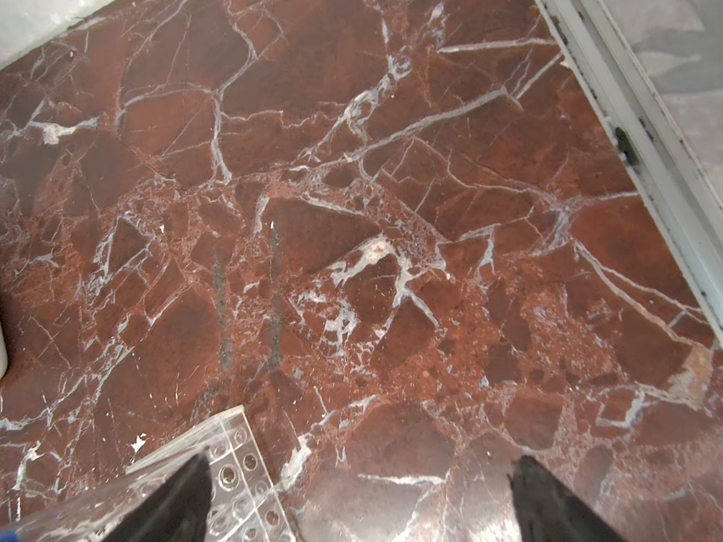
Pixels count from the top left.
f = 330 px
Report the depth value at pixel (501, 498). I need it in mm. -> 208
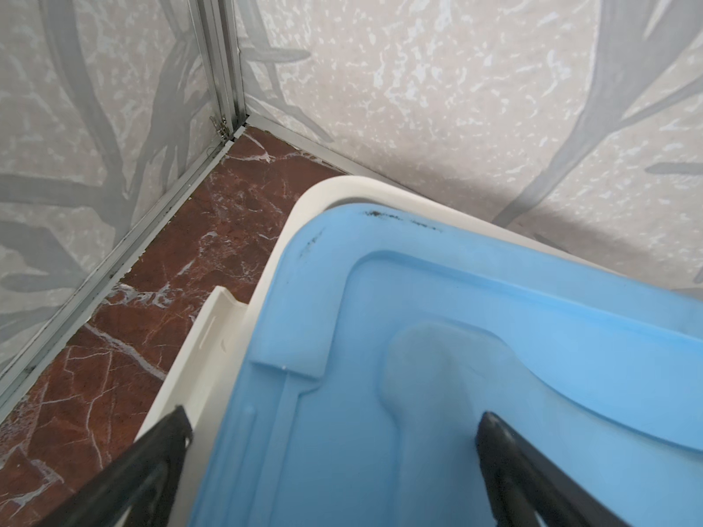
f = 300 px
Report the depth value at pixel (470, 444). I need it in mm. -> 100
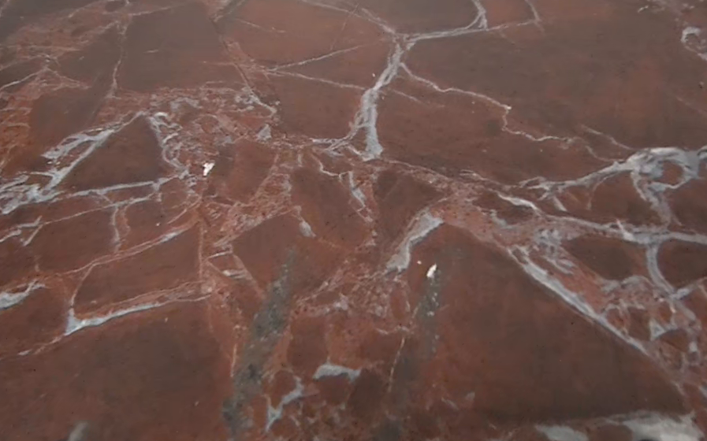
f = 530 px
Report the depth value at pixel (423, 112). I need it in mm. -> 245
